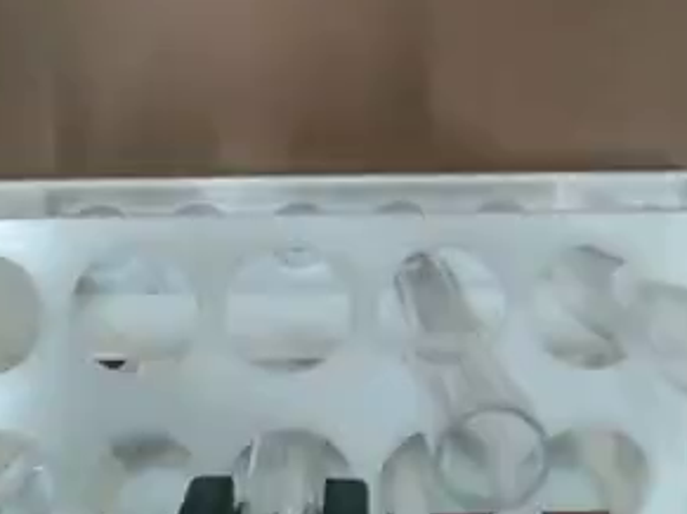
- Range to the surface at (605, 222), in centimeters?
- 16.5 centimeters
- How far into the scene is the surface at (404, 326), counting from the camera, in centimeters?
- 16.9 centimeters
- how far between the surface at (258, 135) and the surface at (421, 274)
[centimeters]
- 10.2 centimeters
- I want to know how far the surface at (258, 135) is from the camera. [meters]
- 0.257 meters
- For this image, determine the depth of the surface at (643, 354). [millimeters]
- 169 millimeters
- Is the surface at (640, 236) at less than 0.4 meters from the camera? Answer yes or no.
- yes
